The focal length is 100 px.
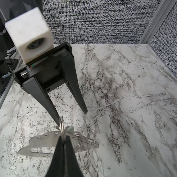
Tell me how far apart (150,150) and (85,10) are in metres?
0.628

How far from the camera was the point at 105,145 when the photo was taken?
0.306m

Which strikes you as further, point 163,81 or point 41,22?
point 163,81

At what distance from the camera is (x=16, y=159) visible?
0.767 ft

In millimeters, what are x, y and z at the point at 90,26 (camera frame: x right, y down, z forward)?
(5, -352, 608)

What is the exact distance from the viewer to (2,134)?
0.256 metres

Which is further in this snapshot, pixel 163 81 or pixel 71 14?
pixel 71 14

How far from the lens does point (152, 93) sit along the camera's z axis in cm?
45.1

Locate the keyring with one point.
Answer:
(62, 130)

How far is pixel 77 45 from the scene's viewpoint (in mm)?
589

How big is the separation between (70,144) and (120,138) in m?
0.284

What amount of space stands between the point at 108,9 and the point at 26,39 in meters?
0.628

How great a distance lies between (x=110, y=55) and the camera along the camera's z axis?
566 mm

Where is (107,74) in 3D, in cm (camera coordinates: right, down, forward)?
(7.8, -5.9, 47.6)

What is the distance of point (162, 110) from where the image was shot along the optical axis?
409 millimetres

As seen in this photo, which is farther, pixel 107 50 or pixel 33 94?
pixel 107 50

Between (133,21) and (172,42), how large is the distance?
0.214m

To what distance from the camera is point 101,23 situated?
23.97 inches
